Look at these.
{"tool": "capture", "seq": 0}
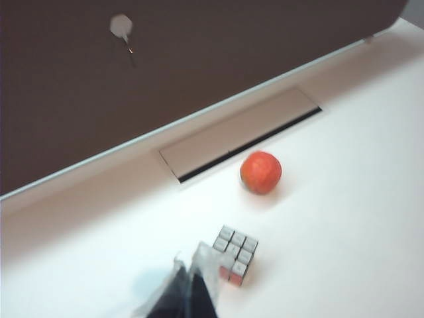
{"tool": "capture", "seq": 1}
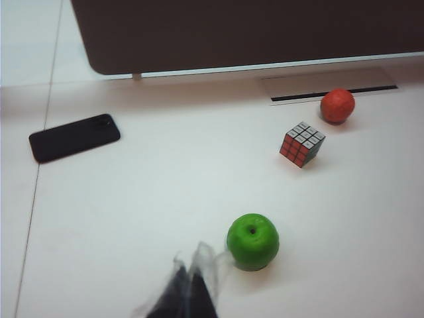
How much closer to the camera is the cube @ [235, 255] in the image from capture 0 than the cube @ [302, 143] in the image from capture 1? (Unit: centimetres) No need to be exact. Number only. 16
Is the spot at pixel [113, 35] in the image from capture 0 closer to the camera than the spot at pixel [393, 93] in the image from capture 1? yes
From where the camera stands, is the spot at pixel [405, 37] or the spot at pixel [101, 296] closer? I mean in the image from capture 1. spot at pixel [101, 296]
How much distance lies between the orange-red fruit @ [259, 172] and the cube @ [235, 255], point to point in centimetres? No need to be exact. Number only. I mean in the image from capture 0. 14
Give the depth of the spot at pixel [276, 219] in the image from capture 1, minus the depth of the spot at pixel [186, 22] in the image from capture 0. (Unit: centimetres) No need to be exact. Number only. 7
